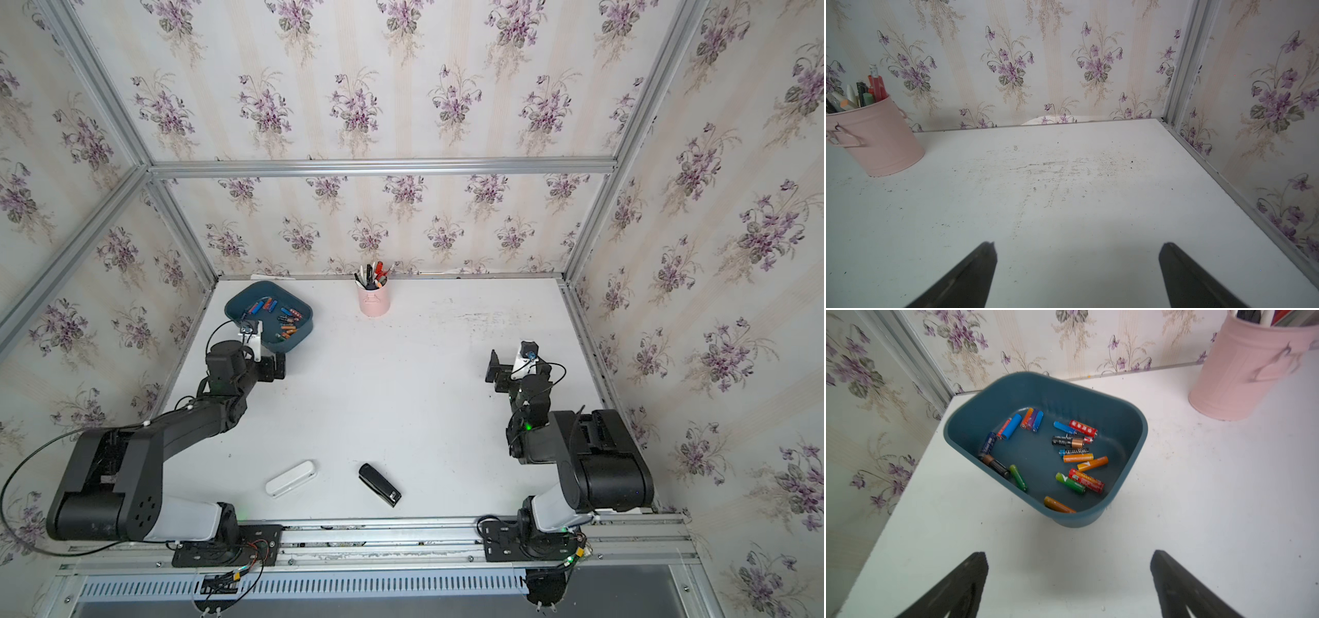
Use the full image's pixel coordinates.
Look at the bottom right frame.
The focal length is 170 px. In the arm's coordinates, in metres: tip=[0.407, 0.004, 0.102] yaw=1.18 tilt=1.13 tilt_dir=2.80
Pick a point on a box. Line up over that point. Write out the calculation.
Box: pixel (1066, 390)
Spot straight below the gripper: (1081, 579)
Gap right in the image ≈ -0.010 m
Gap up in the image ≈ 0.223 m
Image right, in the arm's axes = (cos(yaw), sin(yaw)) = (cos(1.18), sin(1.18)) = (0.381, 0.925)
Image up, in the arm's axes = (-sin(yaw), cos(yaw)) = (-0.925, 0.381)
Move = gap right × image right + gap up × image up = -0.010 × (0.381, 0.925) + 0.223 × (-0.925, 0.381) = (-0.210, 0.076) m
Target = tip + move = (0.407, 0.004) + (-0.210, 0.076) = (0.197, 0.080) m
Length of the move = √((-0.210)² + 0.076²) = 0.223 m
Already lined up (within 0.02 m)? 0.223 ≥ 0.02, so no
